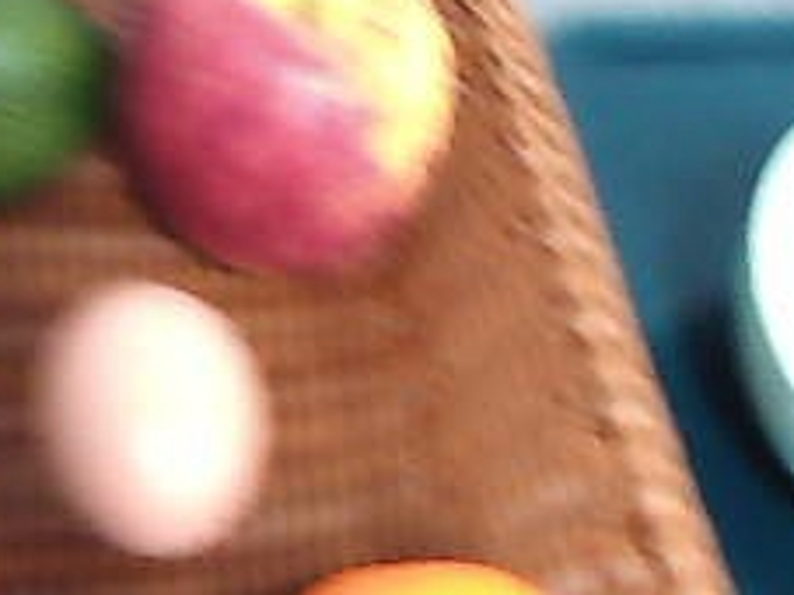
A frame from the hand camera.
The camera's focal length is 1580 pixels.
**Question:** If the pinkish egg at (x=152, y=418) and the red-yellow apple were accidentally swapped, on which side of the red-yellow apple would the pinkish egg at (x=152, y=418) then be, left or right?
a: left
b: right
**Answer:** b: right

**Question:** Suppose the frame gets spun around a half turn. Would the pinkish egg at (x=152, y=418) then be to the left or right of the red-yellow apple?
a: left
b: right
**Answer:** b: right

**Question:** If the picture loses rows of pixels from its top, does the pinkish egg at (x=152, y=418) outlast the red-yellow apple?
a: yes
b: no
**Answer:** a: yes

